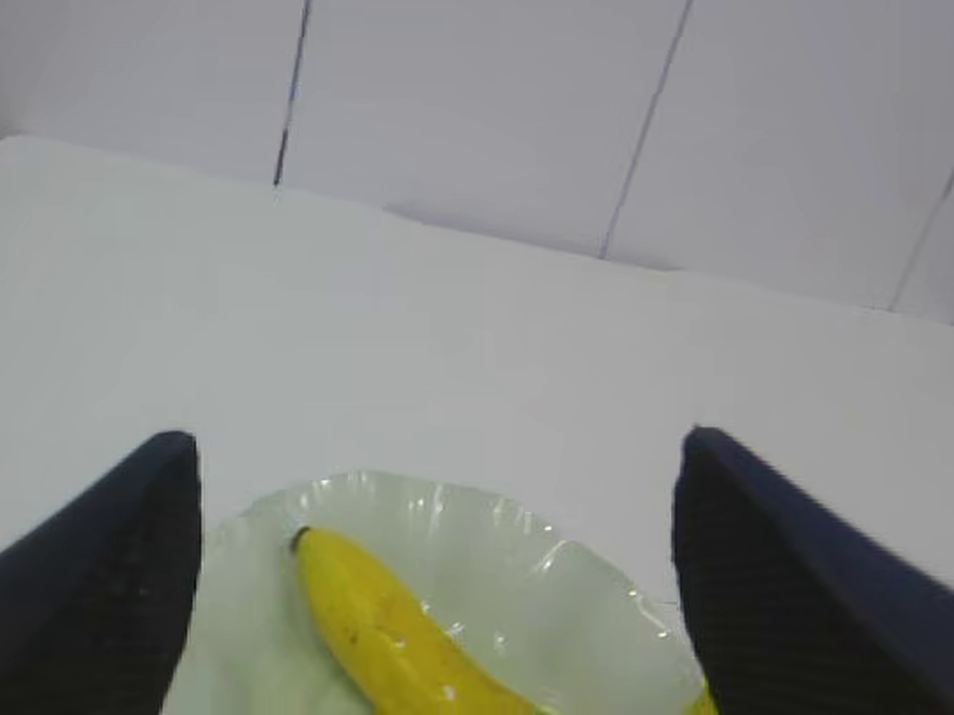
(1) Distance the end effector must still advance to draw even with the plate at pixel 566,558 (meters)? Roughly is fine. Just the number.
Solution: 0.25
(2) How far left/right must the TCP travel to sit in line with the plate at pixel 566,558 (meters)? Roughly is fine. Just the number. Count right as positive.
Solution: 0.07
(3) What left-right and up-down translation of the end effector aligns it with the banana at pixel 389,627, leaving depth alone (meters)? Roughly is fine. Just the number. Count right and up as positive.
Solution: [-0.02, -0.20]
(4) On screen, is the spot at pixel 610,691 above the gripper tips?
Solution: no
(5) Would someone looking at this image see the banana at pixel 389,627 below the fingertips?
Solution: yes
